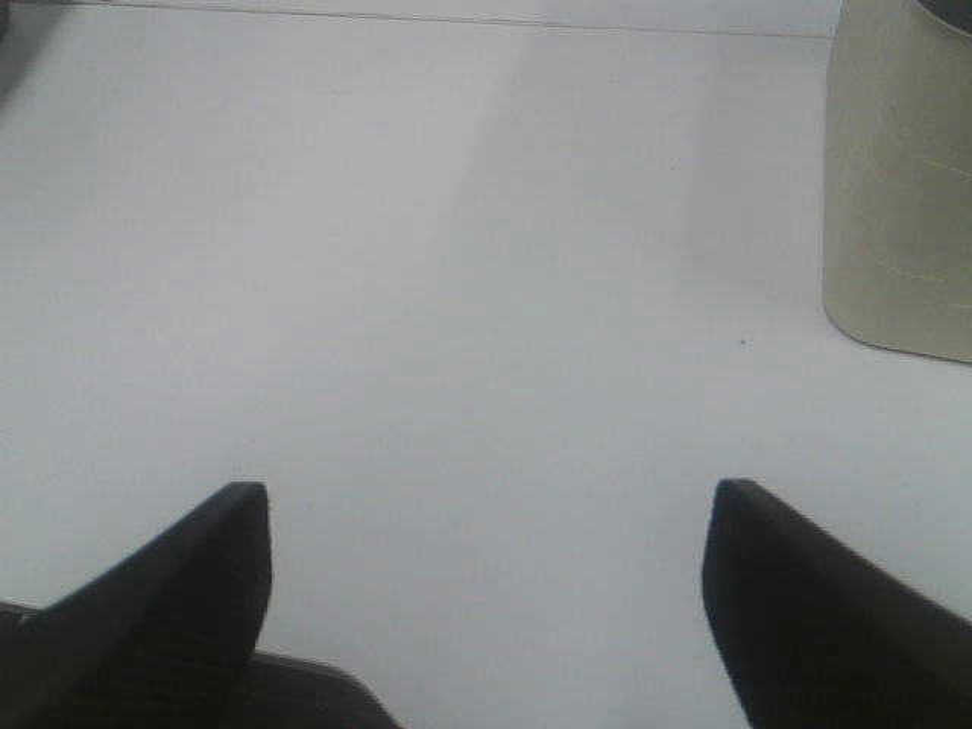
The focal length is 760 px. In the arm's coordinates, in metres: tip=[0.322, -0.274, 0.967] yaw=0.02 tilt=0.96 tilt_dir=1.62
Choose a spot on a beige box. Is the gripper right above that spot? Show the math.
Beige box: pixel (896, 199)
Going straight down, the gripper lands: below the picture
Offset right in the picture ≈ 0.199 m
Offset up in the picture ≈ 0.223 m
Picture right, in the arm's axes = (cos(yaw), sin(yaw)) = (cos(0.02), sin(0.02)) = (1.000, 0.020)
Picture up, in the arm's axes = (-sin(yaw), cos(yaw)) = (-0.020, 1.000)
Move = offset right * picture right + offset up * picture up = 0.199 * (1.000, 0.020) + 0.223 * (-0.020, 1.000) = (0.195, 0.227) m
New position = tip + move = (0.322, -0.274) + (0.195, 0.227) = (0.517, -0.047) m
Distance to move = sqrt(0.195^2 + 0.227^2) = 0.299 m
Lined up (within 0.02 m)? 0.299 >= 0.02, so no
